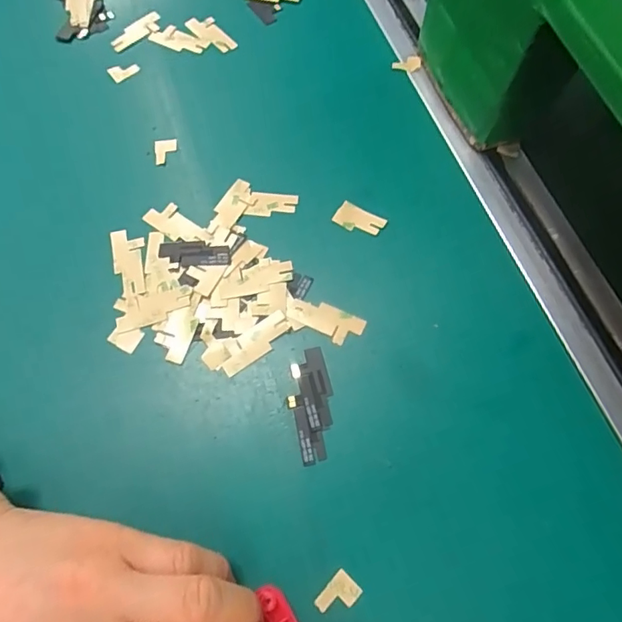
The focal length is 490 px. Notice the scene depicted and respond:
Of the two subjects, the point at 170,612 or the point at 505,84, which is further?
the point at 505,84

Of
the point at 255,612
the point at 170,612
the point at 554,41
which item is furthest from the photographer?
the point at 554,41

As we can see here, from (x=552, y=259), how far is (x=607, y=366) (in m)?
0.064

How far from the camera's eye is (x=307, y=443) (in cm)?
23.8

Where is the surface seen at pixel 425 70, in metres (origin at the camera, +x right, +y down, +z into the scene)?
(0.074, -0.156, 0.318)

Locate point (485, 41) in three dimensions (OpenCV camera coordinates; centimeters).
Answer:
(8.9, -13.7, 25.0)

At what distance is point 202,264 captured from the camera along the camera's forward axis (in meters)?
0.269

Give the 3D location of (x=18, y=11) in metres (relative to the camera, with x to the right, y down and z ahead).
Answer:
(-0.527, -0.540, 0.885)

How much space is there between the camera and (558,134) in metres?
0.307

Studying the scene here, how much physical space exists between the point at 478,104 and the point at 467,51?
28 mm

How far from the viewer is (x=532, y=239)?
10.88 inches

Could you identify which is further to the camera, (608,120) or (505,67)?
(608,120)

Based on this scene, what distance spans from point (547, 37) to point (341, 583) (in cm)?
26.1

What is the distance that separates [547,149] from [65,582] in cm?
34.4

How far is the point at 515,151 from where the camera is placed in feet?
0.976

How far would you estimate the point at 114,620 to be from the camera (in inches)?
6.59

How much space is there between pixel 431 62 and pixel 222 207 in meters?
0.161

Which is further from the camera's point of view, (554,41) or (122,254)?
(122,254)

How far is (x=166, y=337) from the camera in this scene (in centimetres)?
25.5

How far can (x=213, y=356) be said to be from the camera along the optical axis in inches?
9.93

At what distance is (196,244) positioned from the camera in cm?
27.4

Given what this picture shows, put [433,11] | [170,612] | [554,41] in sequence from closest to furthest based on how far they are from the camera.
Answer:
[170,612]
[554,41]
[433,11]

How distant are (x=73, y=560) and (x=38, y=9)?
102.1 cm
